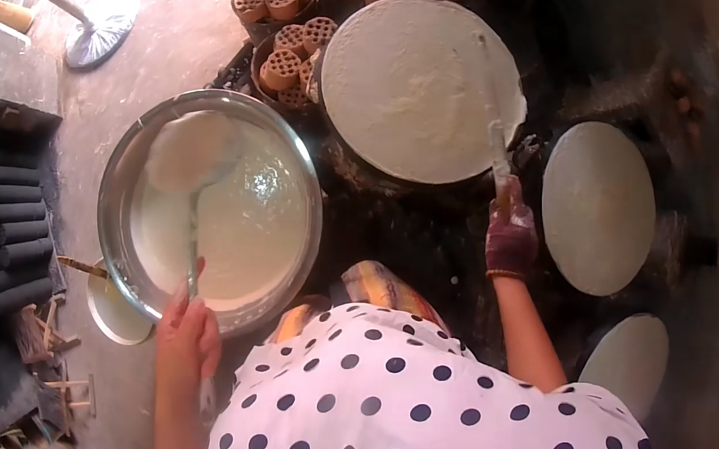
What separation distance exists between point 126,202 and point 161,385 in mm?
589

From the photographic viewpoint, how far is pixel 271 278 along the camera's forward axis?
2.665 feet

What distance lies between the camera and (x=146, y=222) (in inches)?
31.80

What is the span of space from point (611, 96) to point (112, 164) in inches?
51.17

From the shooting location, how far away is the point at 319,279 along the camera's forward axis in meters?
1.446

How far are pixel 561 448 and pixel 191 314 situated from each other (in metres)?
0.357

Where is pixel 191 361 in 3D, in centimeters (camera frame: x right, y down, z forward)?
(-17.6, 14.0, 31.6)

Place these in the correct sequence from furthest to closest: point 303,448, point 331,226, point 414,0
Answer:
point 331,226, point 414,0, point 303,448

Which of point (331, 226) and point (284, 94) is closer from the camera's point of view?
point (284, 94)

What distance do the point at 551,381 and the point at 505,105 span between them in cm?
48.0

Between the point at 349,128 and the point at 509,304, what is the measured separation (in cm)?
38.4

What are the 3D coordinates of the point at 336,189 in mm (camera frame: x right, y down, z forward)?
(-91, -139, 1401)

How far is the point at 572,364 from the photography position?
0.652 metres

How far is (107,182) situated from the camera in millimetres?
665

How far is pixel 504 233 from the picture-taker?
0.491 metres

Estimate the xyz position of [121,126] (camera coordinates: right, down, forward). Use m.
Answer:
(-1.086, -0.472, 1.306)

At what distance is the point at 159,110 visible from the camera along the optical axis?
674mm

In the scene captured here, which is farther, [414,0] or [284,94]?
[284,94]

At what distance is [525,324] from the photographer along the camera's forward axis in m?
0.451

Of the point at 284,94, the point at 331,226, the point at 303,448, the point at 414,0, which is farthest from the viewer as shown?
the point at 331,226

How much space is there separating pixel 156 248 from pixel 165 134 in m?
0.650

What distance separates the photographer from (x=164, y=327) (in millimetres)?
325
